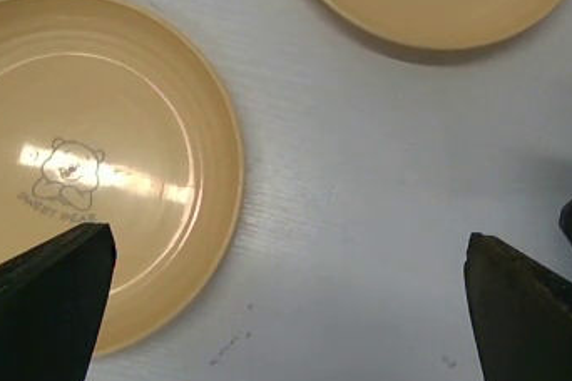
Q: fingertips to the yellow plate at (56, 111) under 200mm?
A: no
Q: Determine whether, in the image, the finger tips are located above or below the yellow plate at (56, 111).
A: below
